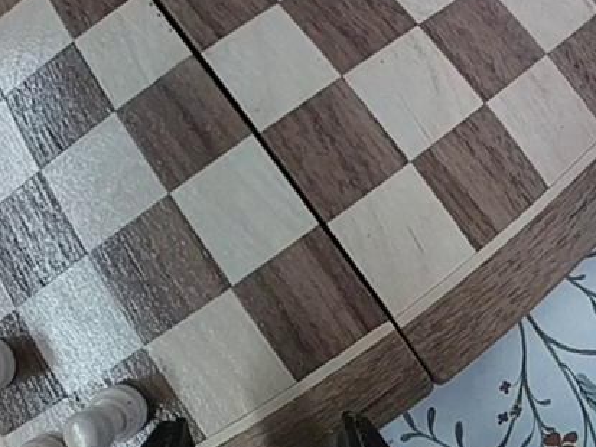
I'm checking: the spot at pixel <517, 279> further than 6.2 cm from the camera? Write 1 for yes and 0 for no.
1

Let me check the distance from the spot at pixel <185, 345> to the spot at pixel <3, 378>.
6 cm.

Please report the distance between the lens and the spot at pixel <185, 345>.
13 cm.

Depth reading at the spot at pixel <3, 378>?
12 cm.

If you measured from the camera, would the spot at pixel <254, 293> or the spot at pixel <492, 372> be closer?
The spot at pixel <254, 293>.

